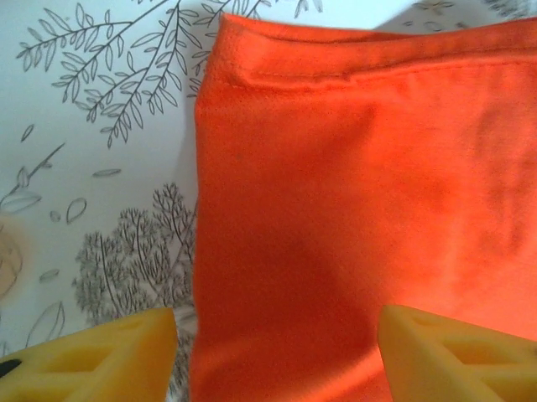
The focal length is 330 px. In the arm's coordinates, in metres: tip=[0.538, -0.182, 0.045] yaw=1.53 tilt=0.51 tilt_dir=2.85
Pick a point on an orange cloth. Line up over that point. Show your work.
Orange cloth: pixel (367, 158)
Going straight down, the gripper lands at: (270, 305)
Error right in the picture ~ 0.034 m
Error up in the picture ~ 0.049 m
Picture right, in the arm's axes = (cos(yaw), sin(yaw)) = (cos(1.53), sin(1.53)) = (0.041, 0.999)
Picture up, in the arm's axes = (-sin(yaw), cos(yaw)) = (-0.999, 0.041)
Move = error right * picture right + error up * picture up = 0.034 * (0.041, 0.999) + 0.049 * (-0.999, 0.041) = (-0.048, 0.036) m
New position = tip + move = (0.538, -0.182) + (-0.048, 0.036) = (0.490, -0.146) m
Length of the move = sqrt((-0.048)**2 + 0.036**2) = 0.060 m
Lined up before the move (within 0.02 m)? 0.060 >= 0.02, so no
